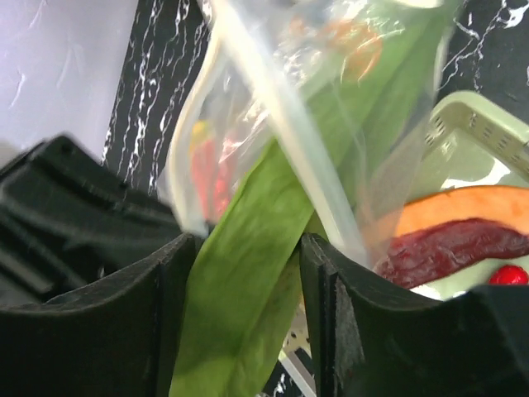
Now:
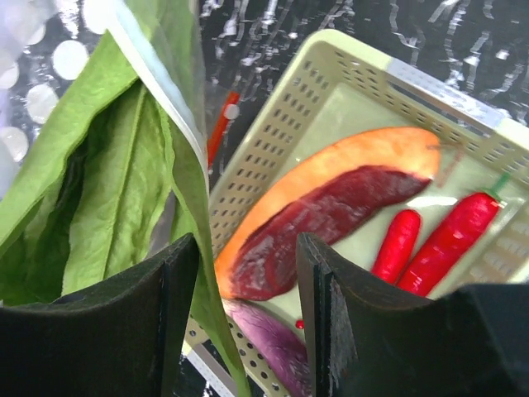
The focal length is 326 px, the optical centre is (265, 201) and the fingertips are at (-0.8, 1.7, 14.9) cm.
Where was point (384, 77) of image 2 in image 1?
[521, 146]
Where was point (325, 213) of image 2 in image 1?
[425, 254]
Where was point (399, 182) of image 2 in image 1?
[511, 240]
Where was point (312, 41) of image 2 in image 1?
[451, 100]
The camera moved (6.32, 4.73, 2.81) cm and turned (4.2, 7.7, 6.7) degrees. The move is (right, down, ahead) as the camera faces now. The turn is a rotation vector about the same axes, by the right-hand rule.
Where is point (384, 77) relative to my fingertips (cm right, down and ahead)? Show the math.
In image 1: (521, 146)
Lens distortion: small
With the camera's turn undone = (521, 146) rotated by (-4.2, -7.7, -6.7) degrees = (448, 150)
Parallax in y = 150 - 77 = 73 px
Pixels from centre = 150 - 201 = -51 px
Depth = (focal length * move down - pixels from centre * move ahead) / parallax = (326 * 4.73 - (-51) * 2.81) / 73 = (1541.98 - (-143.31)) / 73 = 1685.29 / 73 = 23.1 cm
Right of the camera = (x - centre x) * depth / focal length = (384 - 265) * 23.1 / 326 = 8.4 cm
Down from the camera = (y - centre y) * depth / focal length = (77 - 201) * 23.1 / 326 = -8.8 cm
Offset = (right, down, depth) - fingertips = (8.4, -8.8, 23.1) - (-0.8, 1.7, 14.9) = (9.2, -10.5, 8.2) cm
Between the fingers? no
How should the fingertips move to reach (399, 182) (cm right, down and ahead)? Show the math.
In image 1: (511, 240)
Lens distortion: small
With the camera's turn undone = (511, 240) rotated by (-4.2, -7.7, -6.7) degrees = (454, 236)
Parallax in x = 454 - 399 = 55 px
Pixels from centre = 454 - 265 = 189 px
Depth = (focal length * move right - pixels from centre * move ahead) / parallax = (326 * 6.32 - 189 * 2.81) / 55 = (2060.32 - 531.09) / 55 = 1529.23 / 55 = 27.8 cm
Right of the camera = (x - centre x) * depth / focal length = (399 - 265) * 27.8 / 326 = 11.4 cm
Down from the camera = (y - centre y) * depth / focal length = (182 - 201) * 27.8 / 326 = -1.6 cm
Offset = (right, down, depth) - fingertips = (11.4, -1.6, 27.8) - (-0.8, 1.7, 14.9) = (12.2, -3.3, 12.9) cm
Between the fingers? no
